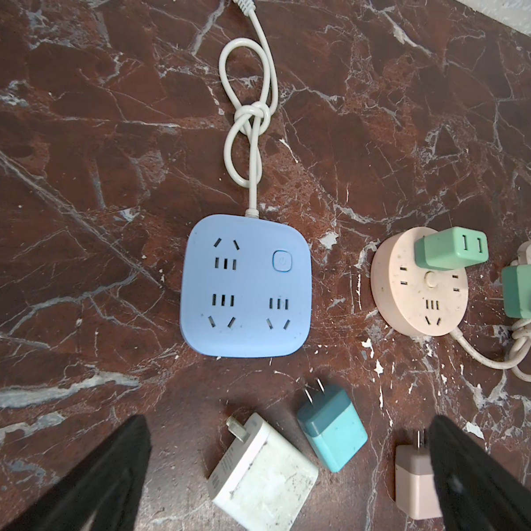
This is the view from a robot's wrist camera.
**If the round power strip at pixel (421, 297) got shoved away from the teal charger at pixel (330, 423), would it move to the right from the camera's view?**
yes

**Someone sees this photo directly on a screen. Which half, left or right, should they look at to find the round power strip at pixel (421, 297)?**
right

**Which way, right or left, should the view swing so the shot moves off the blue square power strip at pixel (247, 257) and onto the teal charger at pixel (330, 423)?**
right

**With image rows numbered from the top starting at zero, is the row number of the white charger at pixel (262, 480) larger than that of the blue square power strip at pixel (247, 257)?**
yes

